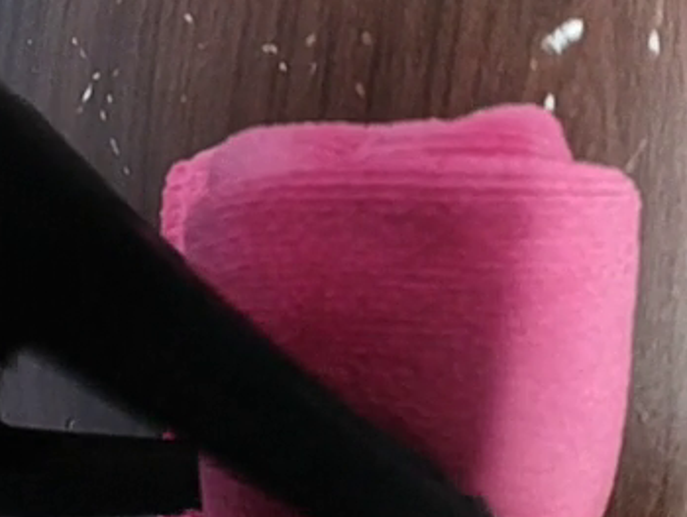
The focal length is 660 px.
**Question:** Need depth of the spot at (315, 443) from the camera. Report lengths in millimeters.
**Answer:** 49 millimeters

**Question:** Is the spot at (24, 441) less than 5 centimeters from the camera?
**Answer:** no

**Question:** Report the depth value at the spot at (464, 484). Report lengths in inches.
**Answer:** 3 inches

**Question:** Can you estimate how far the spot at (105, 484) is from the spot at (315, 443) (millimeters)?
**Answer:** 60 millimeters

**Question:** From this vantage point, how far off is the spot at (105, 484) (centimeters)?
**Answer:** 9 centimeters

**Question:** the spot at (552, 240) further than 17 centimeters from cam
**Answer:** no

